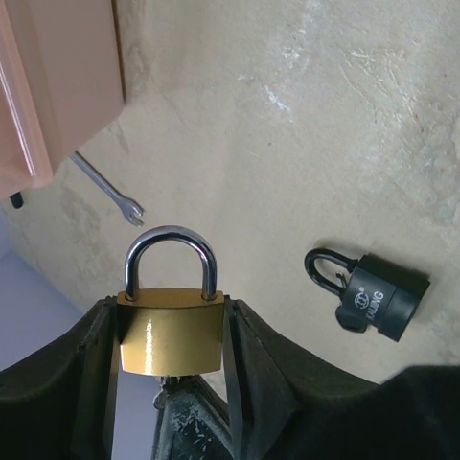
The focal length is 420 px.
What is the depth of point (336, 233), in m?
0.319
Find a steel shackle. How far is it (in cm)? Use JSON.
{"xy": [170, 232], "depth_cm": 13.8}
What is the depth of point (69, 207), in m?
0.609
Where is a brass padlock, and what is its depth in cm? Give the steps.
Position in the image: (170, 316)
Endpoints: (170, 226), (170, 375)
Apparent size = 375 - 226 = 149 px
Physical size ≈ 5.3 cm
Distance from the camera = focal length × physical size / apparent size = 420 × 5.3 / 149 = 14.9 cm
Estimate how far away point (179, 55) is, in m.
0.315
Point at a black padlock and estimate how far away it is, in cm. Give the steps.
Position in the image: (381, 292)
Endpoints: (307, 273), (413, 312)
Apparent size = √((413 - 307)² + (312 - 273)²) = 113 px
Physical size ≈ 8.4 cm
Distance from the camera = focal length × physical size / apparent size = 420 × 8.4 / 113 = 31.2 cm
